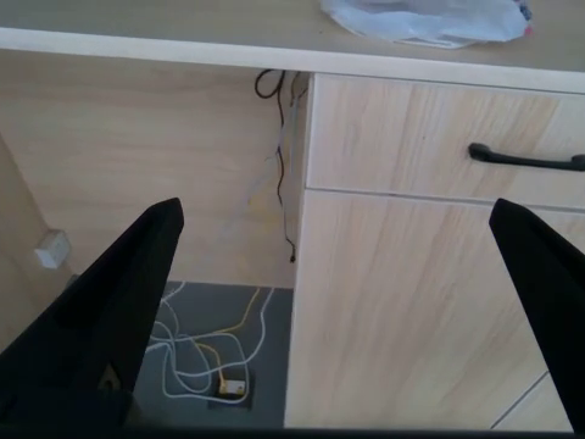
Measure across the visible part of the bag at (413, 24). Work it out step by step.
Physical size ≈ 16.2 cm
Opposite edges: (340, 24), (528, 24)
Size in pixels = 528 − 340 = 188 px
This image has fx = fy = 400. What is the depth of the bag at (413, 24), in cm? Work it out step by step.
Depth = focal length × physical size / size in pixels = 400 × 16.2 / 188 = 34.5 cm
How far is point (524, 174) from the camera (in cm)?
42.1
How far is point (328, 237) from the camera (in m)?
0.499
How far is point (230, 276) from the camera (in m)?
1.259
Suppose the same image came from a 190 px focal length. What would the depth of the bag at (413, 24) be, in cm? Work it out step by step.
Depth = focal length × physical size / size in pixels = 190 × 16.2 / 188 = 16.4 cm
